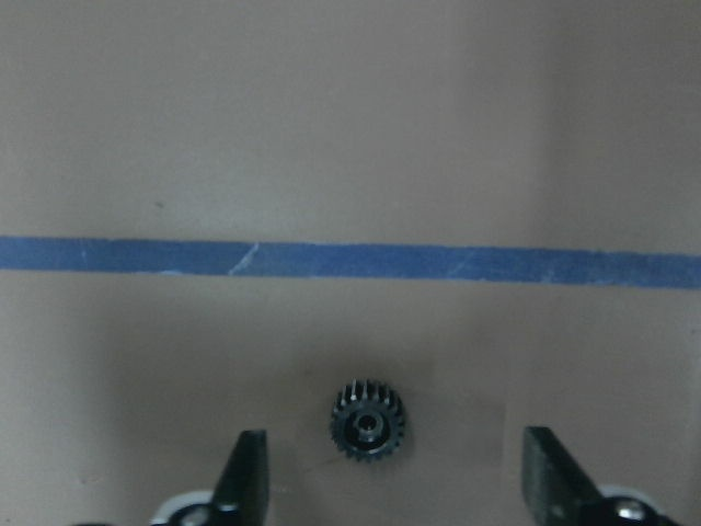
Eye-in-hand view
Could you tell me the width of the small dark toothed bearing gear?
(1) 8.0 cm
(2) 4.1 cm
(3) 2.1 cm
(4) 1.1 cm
3
